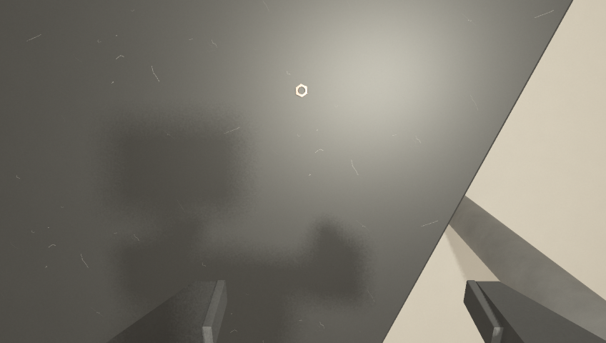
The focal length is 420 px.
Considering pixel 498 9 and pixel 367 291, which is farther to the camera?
pixel 367 291

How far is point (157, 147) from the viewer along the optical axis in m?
0.385

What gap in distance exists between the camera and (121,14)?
1.204ft

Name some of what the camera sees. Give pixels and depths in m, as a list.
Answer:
- nut (297, 91): 0.361 m

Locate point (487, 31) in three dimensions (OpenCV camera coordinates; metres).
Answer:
(0.151, -0.115, 0.346)

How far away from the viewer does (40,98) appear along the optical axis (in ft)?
1.265

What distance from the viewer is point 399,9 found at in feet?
1.142

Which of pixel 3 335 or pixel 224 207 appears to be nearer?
pixel 224 207

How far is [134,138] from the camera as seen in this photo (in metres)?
0.385

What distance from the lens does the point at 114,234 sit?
0.402 meters

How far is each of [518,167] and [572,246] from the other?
0.304 m

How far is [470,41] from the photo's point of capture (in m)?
0.348

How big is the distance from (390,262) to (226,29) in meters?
0.253

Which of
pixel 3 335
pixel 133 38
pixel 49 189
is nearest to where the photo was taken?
pixel 133 38

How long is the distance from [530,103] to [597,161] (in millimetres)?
269

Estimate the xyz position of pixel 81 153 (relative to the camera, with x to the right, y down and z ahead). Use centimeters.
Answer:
(-20.6, -1.7, 39.1)

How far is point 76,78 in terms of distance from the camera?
0.380 metres

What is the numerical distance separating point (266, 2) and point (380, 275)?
261 mm
